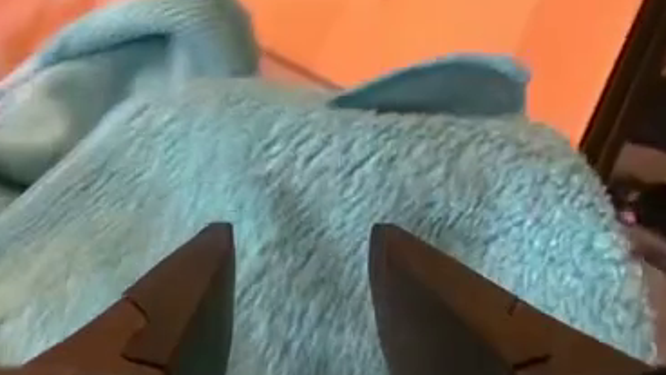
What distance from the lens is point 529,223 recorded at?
15.5 cm

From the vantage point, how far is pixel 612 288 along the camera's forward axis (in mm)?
155

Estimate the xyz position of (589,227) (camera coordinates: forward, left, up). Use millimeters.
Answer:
(155, -63, -10)

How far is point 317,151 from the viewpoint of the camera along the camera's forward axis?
151mm

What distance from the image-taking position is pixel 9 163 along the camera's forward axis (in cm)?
16.5

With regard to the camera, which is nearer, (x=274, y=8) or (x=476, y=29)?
(x=274, y=8)

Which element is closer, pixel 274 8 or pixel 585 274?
pixel 585 274

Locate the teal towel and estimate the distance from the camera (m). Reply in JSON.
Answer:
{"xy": [270, 185], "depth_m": 0.149}

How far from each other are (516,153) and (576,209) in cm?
2.0

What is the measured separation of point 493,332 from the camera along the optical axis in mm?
70

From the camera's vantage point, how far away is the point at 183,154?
0.15 meters

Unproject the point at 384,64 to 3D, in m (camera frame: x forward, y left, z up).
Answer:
(0.282, -0.024, 0.059)

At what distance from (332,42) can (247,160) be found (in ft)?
0.46

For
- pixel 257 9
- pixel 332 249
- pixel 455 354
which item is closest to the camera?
pixel 455 354

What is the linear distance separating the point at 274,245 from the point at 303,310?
0.02 m

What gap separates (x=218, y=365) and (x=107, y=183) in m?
0.09

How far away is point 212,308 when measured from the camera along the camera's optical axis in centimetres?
7.9

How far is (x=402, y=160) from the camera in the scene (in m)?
0.15
